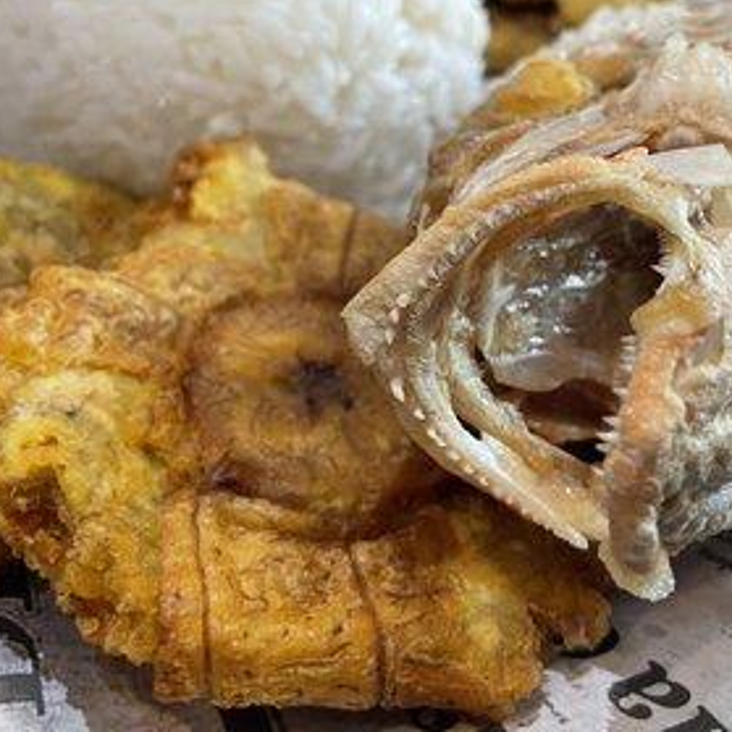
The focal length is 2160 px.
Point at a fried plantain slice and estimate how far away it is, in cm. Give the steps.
Position in the image: (253, 473)
Endpoints: (38, 274), (510, 704)
Apparent span = √((510 − 38)² + (704 − 274)²) = 639 px
Actual span ≈ 9.8 cm
Distance from the camera = focal length × actual span ÷ apparent span = 2160 × 9.8 ÷ 639 = 33.1 cm
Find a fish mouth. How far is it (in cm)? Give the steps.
Position in the image: (541, 339)
Endpoints: (497, 497), (594, 158)
Apparent span = √((594 − 497)² + (497 − 158)²) = 353 px
Actual span ≈ 5.2 cm
Distance from the camera = focal length × actual span ÷ apparent span = 2160 × 5.2 ÷ 353 = 31.8 cm
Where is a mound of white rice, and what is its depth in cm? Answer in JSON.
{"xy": [208, 30], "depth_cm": 42.4}
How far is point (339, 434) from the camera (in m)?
0.341
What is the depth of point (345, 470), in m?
0.336
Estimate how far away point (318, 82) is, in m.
0.431
